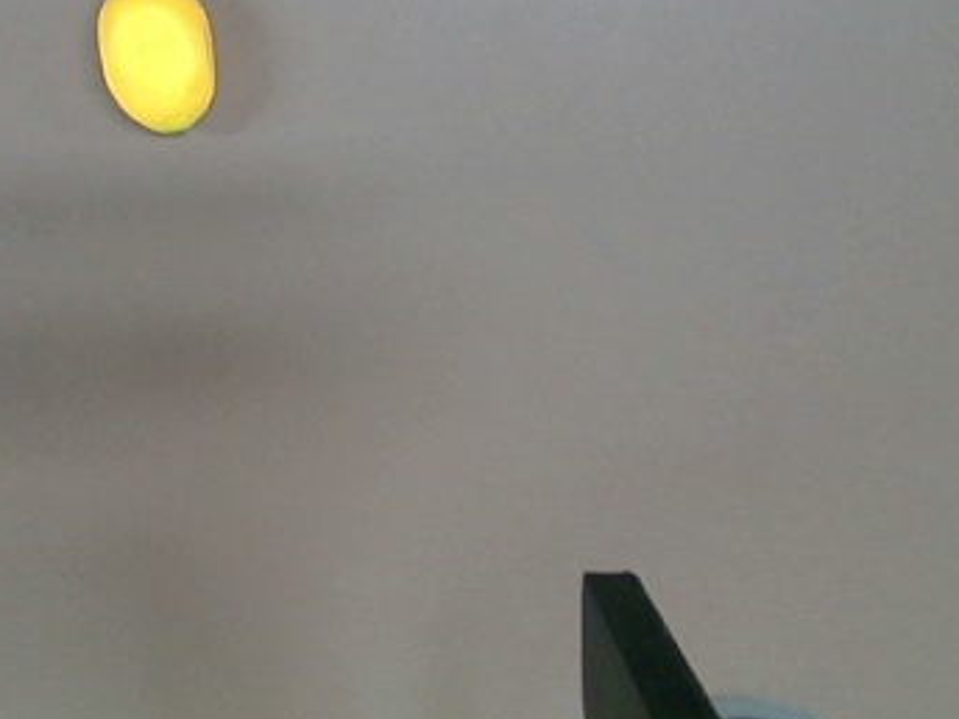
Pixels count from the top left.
> distance from fingertips to the lemon at (157,65), in centimetres? Reply in plain English.
Straight-line range from the fingertips to the lemon at (157,65): 43.8 cm.
